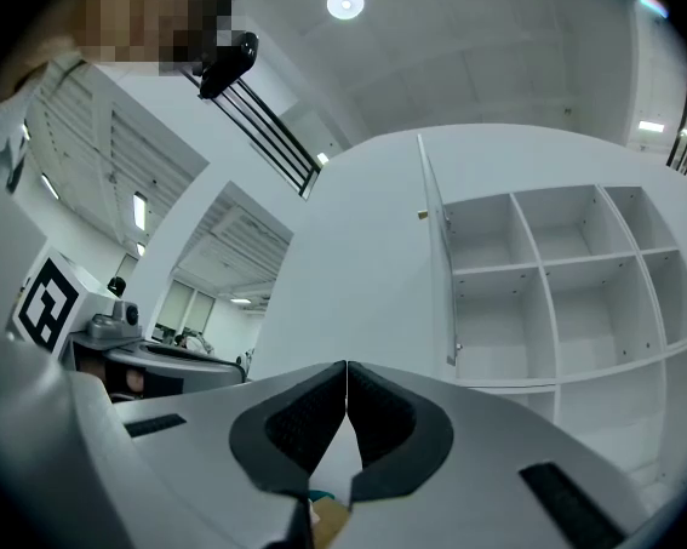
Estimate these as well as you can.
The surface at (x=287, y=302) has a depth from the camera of 1.300 metres.
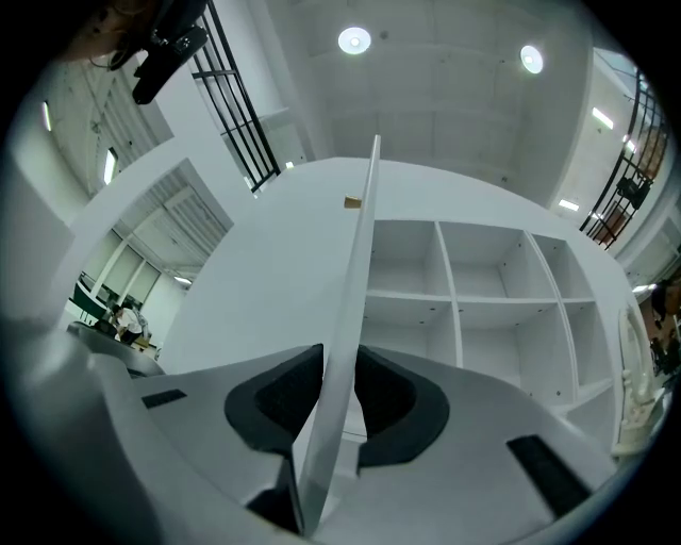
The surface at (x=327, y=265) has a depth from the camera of 0.838 metres.
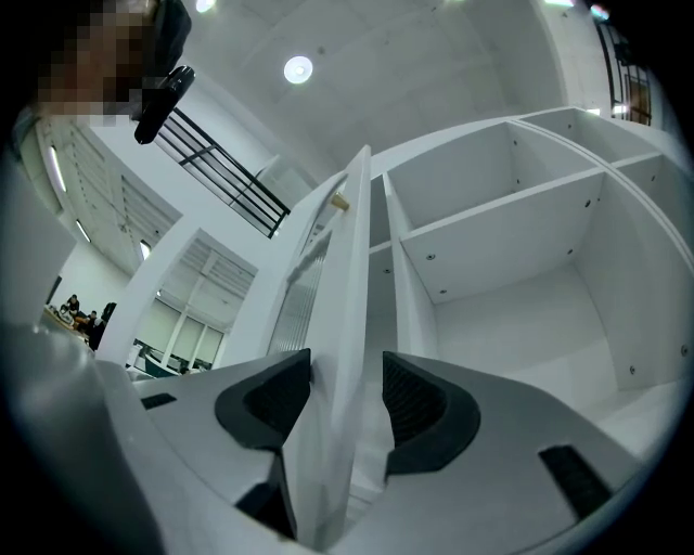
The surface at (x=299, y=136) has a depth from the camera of 3.156 metres.
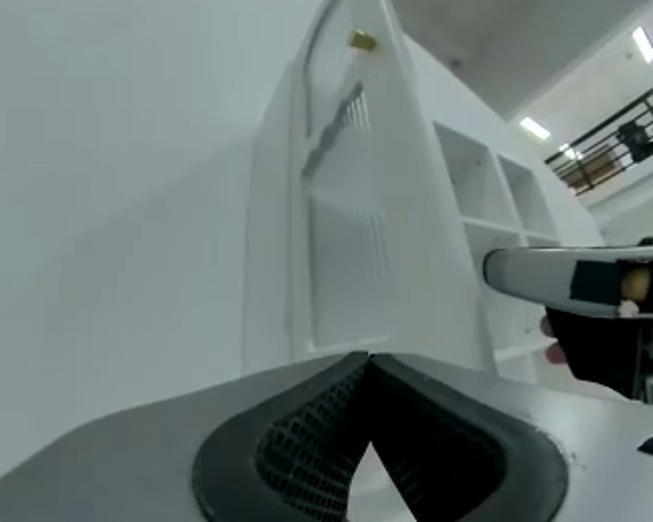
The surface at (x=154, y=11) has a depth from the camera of 0.728 metres.
